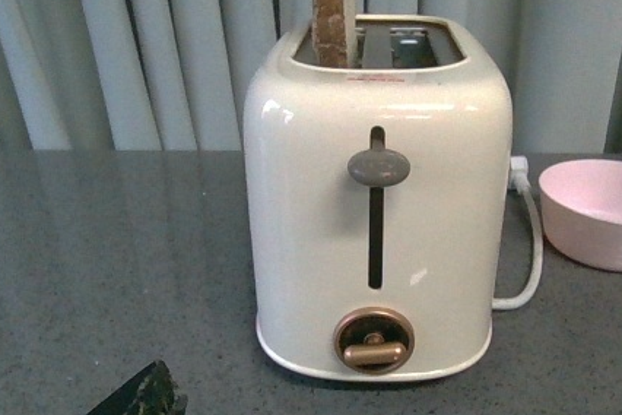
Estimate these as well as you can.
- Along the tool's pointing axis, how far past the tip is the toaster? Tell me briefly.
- 134 mm from the fingertips.
